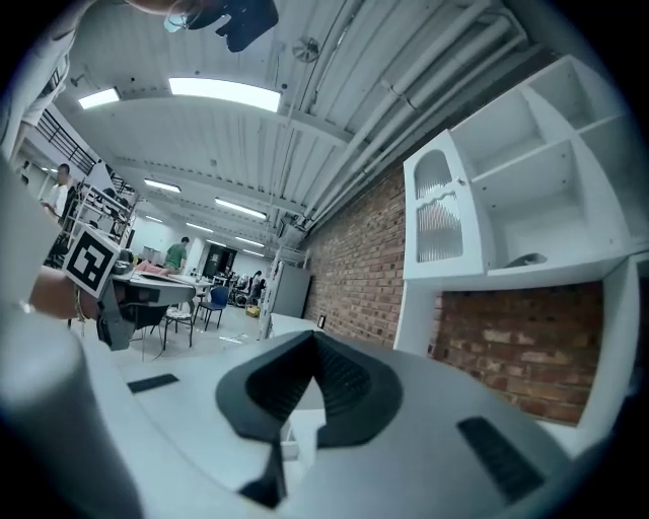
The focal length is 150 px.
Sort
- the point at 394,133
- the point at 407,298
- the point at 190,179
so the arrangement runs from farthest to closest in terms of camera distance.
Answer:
the point at 190,179
the point at 394,133
the point at 407,298

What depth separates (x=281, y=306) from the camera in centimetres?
238.2

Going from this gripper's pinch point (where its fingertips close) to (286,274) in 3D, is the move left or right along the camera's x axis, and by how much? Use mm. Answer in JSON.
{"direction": "left", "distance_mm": 515}

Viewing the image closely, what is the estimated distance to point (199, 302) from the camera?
7.777 feet

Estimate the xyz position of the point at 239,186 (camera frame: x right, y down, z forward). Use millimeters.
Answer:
(-1608, -1498, 2790)

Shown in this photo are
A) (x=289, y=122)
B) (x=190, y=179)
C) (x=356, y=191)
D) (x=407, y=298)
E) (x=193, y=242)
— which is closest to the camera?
(x=407, y=298)

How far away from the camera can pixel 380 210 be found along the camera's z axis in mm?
1369

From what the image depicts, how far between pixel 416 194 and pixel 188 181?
3932 millimetres

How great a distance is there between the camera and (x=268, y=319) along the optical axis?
2343mm

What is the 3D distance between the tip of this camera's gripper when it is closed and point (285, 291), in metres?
2.440

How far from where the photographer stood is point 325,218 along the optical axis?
120.89 inches

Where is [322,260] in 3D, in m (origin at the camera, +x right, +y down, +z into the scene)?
(0.078, 0.020, 2.497)

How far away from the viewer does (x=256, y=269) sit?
4.774 metres

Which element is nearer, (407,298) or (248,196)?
(407,298)

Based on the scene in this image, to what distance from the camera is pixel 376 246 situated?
1.293m

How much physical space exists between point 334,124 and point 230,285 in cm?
486.2

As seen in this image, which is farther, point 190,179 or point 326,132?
point 190,179

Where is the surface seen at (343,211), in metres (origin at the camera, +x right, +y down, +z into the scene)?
(0.383, -0.726, 2.271)

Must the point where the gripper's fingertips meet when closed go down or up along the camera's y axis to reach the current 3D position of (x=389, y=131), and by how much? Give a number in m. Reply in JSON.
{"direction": "up", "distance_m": 1.131}

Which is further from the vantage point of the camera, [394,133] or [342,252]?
[342,252]

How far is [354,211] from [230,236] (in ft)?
13.906

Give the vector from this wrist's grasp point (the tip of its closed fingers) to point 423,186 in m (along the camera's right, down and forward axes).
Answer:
(0.475, -0.377, 0.462)

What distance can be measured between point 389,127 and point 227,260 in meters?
5.206

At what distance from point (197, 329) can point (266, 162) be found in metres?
3.029

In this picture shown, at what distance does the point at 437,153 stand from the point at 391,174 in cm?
91.5

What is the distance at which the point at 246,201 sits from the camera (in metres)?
3.303

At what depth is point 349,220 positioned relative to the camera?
77.32 inches
